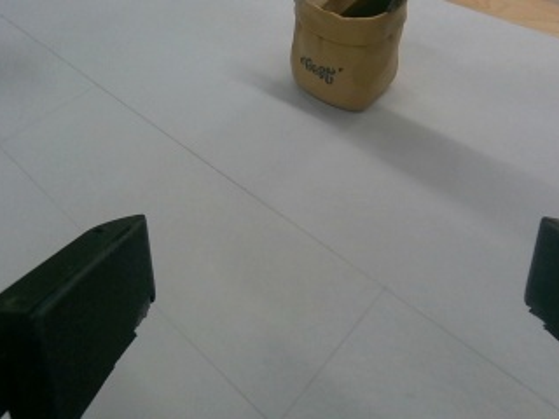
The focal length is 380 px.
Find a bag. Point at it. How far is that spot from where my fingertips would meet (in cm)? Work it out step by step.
Where the fingertips would meet: pixel (333, 238), depth ≈ 11.2 cm
Bag: pixel (350, 53), depth ≈ 25.5 cm
Ahead = object depth - fingertip depth = 25.5 - 11.2 = 14.3 cm
Right of the fingertips ≈ 2.3 cm
Down from the fingertips ≈ -11.4 cm
Total distance = √(ahead² + right² + down²) = √(14.3² + 2.3² + (-11.4)²) = 18.4 cm
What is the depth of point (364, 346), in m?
0.199
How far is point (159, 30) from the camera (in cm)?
38.1
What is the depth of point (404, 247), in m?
0.231
